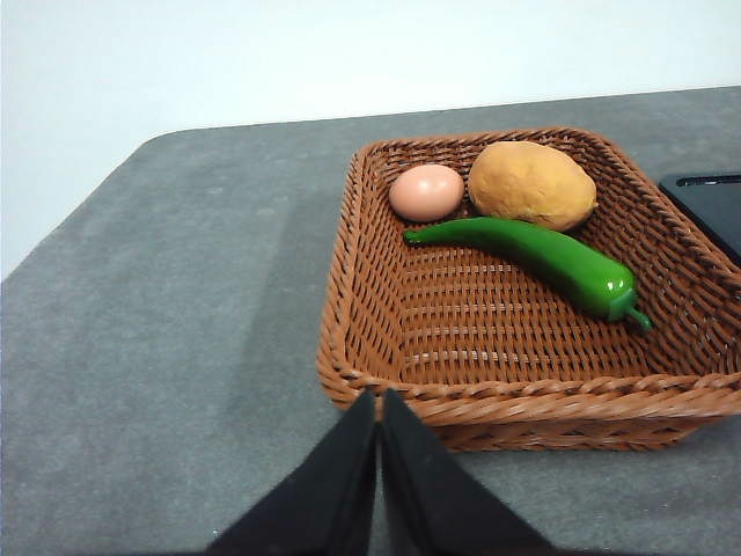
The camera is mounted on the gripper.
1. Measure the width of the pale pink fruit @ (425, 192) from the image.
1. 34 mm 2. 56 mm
2.
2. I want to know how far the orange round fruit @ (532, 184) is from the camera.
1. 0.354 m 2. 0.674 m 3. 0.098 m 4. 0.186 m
1.
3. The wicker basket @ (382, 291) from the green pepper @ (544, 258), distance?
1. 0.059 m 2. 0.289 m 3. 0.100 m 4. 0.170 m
3.
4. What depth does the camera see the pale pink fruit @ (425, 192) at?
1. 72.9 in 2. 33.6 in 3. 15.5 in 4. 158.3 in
3.
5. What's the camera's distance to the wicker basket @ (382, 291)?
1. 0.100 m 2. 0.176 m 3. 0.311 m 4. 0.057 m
3.
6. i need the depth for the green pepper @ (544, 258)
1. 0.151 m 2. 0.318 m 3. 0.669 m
2.
